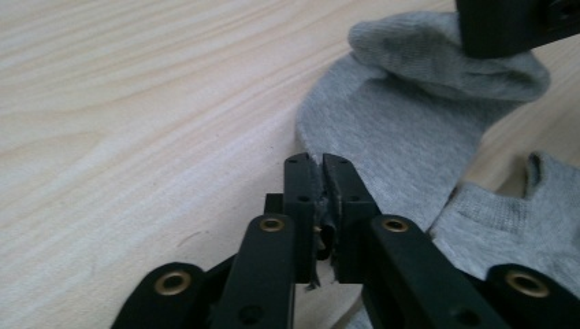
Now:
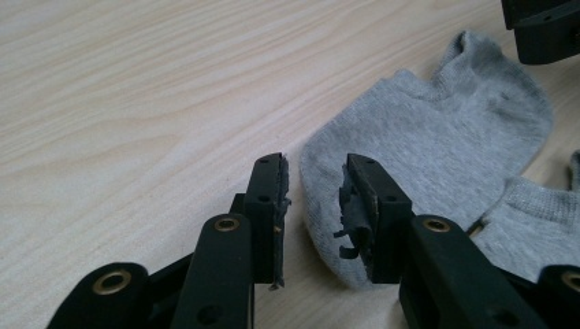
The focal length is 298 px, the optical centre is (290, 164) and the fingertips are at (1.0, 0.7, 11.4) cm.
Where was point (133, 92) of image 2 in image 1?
[54, 80]
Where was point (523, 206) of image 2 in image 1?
[473, 214]
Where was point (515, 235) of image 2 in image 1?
[461, 250]
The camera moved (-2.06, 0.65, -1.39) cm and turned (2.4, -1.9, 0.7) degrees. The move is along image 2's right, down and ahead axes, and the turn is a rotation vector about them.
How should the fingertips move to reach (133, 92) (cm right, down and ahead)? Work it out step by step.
Match in image 1: (54, 80)
Lens distortion: small
Without the rotation = (54, 80) rotated by (-2.4, 1.9, -0.7) degrees = (71, 98)
Disparity in x = 71 - 133 = -62 px
Pixels from centre = 71 - 290 = -219 px
Depth = (focal length * move right - pixels from centre * move ahead) / disparity = (298 * (-2.06) - (-219) * (-1.39)) / (-62) = (-613.88 - 304.41) / (-62) = -918.29 / (-62) = 14.8 cm
Right of the camera = (x - centre x) * depth / focal length = (133 - 290) * 14.8 / 298 = -7.8 cm
Down from the camera = (y - centre y) * depth / focal length = (92 - 164) * 14.8 / 298 = -3.6 cm
Offset = (right, down, depth) - fingertips = (-7.8, -3.6, 14.8) - (1.0, 0.7, 11.4) = (-8.8, -4.3, 3.4) cm
Would the fingertips close on that exact spot? no
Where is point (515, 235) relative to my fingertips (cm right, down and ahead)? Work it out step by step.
Match in image 1: (461, 250)
Lens distortion: small
Without the rotation = (461, 250) rotated by (-2.4, 1.9, -0.7) degrees = (478, 263)
Disparity in x = 478 - 515 = -37 px
Pixels from centre = 478 - 290 = 188 px
Depth = (focal length * move right - pixels from centre * move ahead) / disparity = (298 * (-2.06) - 188 * (-1.39)) / (-37) = (-613.88 - (-261.32)) / (-37) = -352.56 / (-37) = 9.5 cm
Right of the camera = (x - centre x) * depth / focal length = (515 - 290) * 9.5 / 298 = 7.2 cm
Down from the camera = (y - centre y) * depth / focal length = (235 - 164) * 9.5 / 298 = 2.3 cm
Offset = (right, down, depth) - fingertips = (7.2, 2.3, 9.5) - (1.0, 0.7, 11.4) = (6.2, 1.6, -1.9) cm
Would the fingertips close on that exact spot? no
